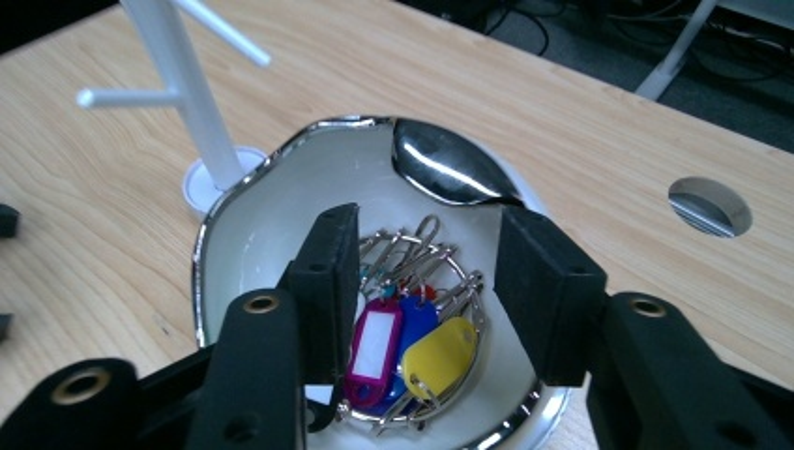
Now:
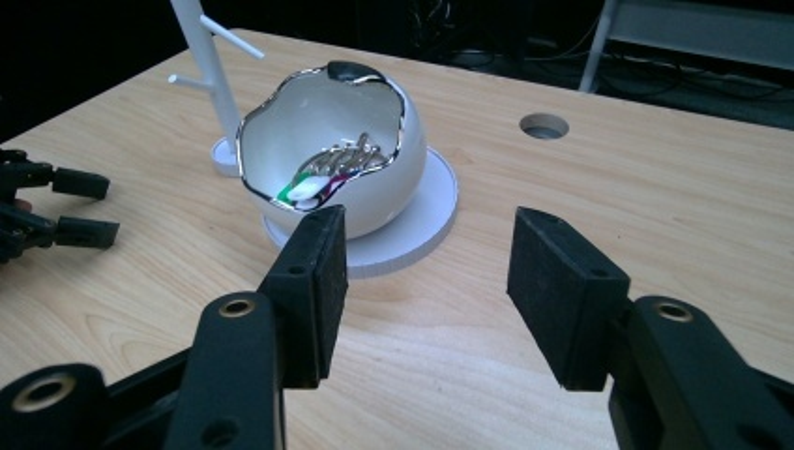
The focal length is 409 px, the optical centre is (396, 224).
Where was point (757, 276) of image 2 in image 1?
out of view
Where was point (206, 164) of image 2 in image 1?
[178, 194]
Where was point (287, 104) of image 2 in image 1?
[301, 166]
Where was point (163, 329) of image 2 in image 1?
out of view
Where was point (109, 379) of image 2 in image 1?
out of view
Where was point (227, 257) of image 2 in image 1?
hidden
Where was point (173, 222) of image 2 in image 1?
[108, 305]
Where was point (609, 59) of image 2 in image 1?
[706, 28]
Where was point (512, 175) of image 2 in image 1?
hidden
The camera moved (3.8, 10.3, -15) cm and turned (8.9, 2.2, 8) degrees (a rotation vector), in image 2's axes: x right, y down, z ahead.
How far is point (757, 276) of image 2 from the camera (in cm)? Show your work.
Same point in image 1: out of view, so can't triangulate
Estimated depth ~ 28.2 cm
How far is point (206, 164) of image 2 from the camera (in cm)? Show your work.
Same point in image 1: (178, 194)
Lens distortion: small
Corrected for the turn = (178, 194) rotated by (-8.9, -2.2, -8) degrees = (158, 290)
Disparity in y = 290 - 164 = 126 px
Pixels from centre = 290 - 224 = 66 px
Depth = (focal length * move down - pixels from centre * move ahead) / disparity = (409 * 10.3 - 66 * (-15)) / 126 = (4212.7 - (-990)) / 126 = 5202.7 / 126 = 41.3 cm
